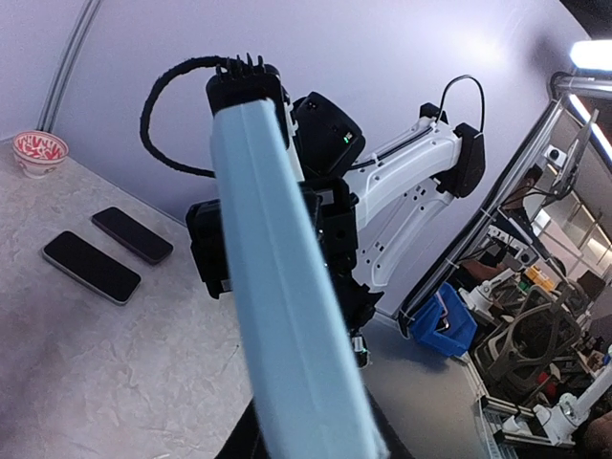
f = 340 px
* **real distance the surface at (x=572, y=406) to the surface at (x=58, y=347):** 1.15m
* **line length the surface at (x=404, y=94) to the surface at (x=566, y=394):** 0.93m
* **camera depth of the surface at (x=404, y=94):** 0.63m
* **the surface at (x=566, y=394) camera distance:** 0.69m
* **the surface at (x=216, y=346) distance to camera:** 0.44m
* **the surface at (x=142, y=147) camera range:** 0.67m
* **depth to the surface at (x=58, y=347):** 0.29m
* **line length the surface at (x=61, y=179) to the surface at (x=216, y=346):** 0.44m
